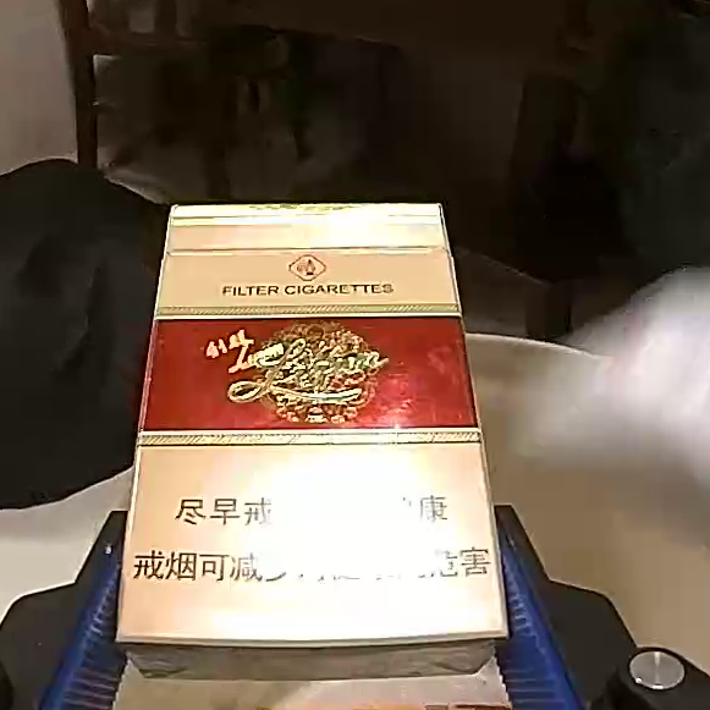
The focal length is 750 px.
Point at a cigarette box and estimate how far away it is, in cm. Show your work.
Pixel: (312, 424)
Edge pixels: (138, 426), (479, 426)
Apparent size = 479 − 138 = 341 px
Real size ≈ 5.4 cm
Depth = focal length × real size ÷ apparent size = 750 × 5.4 ÷ 341 = 11.9 cm
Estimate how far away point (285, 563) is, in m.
0.101
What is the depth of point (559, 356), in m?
0.280
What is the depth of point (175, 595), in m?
0.098
